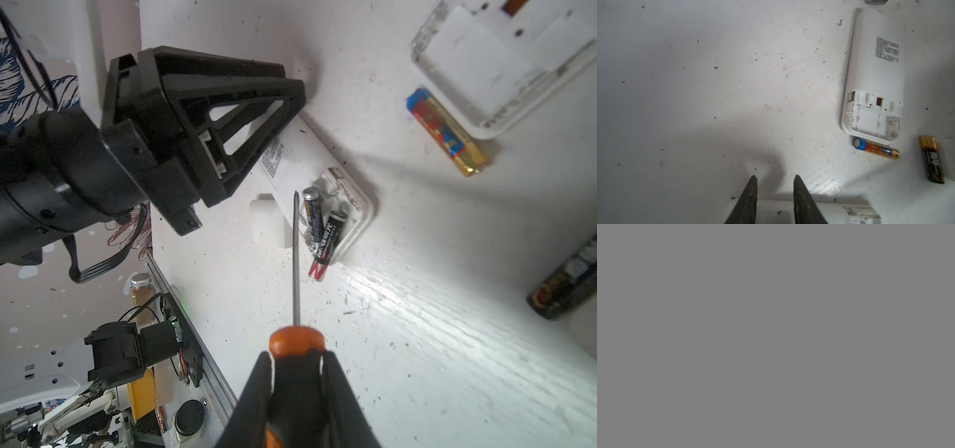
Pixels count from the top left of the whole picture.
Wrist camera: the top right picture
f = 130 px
- jaws-to-white remote control at x=781, y=211 translation: right: 0.005 metres, down: 0.019 metres and back: 0.009 metres
- the orange-blue battery at x=876, y=148 forward separation from fingertips along the approach axis: 0.024 metres
- lateral and vertical fingertip move to the orange-blue battery at x=876, y=148: right: 0.092 metres and up: 0.007 metres
